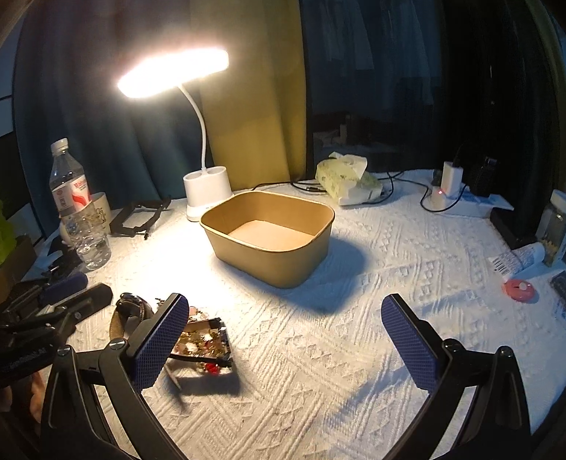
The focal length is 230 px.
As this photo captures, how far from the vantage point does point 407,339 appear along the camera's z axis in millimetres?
76

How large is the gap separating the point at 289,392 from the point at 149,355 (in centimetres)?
12.1

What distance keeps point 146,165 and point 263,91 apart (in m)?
0.32

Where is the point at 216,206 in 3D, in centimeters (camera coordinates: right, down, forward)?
(-9.4, -3.3, 31.0)

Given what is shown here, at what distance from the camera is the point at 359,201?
1.226 ft

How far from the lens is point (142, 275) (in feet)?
0.89

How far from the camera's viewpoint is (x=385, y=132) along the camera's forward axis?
0.50 meters

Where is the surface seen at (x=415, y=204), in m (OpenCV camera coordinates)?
(0.250, -0.049, 0.372)

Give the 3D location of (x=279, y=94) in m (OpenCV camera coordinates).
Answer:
(-0.008, -0.264, 0.383)

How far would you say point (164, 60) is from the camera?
0.619ft

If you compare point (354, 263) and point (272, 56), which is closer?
point (354, 263)

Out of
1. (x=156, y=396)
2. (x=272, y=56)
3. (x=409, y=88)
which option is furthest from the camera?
(x=409, y=88)

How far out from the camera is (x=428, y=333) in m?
0.07

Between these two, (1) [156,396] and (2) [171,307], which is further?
(1) [156,396]

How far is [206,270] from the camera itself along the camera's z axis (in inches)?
10.89

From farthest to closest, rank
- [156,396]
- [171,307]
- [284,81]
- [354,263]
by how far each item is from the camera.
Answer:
[284,81], [354,263], [156,396], [171,307]

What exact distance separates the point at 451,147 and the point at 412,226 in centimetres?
51.5

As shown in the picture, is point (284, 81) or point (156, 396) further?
point (284, 81)

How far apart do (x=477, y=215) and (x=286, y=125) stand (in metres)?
0.42

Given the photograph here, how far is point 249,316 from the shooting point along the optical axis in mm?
210

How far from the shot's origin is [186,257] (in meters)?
0.30

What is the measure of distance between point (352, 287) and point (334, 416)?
13.6 cm

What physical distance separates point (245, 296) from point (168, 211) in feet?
1.04
